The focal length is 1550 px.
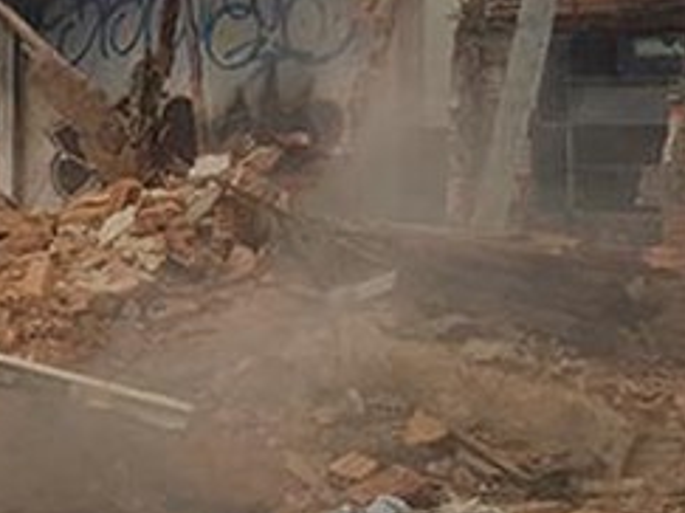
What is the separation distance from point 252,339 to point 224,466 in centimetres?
126

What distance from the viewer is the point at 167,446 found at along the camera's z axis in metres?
7.80

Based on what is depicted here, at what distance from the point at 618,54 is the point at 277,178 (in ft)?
10.3

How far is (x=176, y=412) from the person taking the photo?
7.56m

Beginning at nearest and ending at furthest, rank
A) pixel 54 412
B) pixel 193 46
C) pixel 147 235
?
pixel 54 412, pixel 147 235, pixel 193 46

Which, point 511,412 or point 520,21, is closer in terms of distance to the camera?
point 511,412

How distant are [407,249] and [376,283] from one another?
0.35m

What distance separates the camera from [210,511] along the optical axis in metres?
7.65

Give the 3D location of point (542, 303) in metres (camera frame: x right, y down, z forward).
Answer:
(1.27, 0.29, 9.88)

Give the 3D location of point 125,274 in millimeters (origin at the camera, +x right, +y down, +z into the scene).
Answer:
(-1290, 108, 9234)

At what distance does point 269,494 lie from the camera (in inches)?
306

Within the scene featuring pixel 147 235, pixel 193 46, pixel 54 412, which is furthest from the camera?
pixel 193 46

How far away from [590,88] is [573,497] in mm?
3837

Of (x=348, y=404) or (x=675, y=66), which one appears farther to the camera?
(x=675, y=66)

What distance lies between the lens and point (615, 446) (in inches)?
326

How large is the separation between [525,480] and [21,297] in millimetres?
3031

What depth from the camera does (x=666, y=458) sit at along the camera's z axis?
824 centimetres

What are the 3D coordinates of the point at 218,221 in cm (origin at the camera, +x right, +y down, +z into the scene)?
(-79, -22, 988)

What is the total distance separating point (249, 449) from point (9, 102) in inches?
311

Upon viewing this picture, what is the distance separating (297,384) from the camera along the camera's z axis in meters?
8.75

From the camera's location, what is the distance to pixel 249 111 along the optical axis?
1359cm

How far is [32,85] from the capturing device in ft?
48.3

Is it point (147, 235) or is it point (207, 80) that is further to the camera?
point (207, 80)
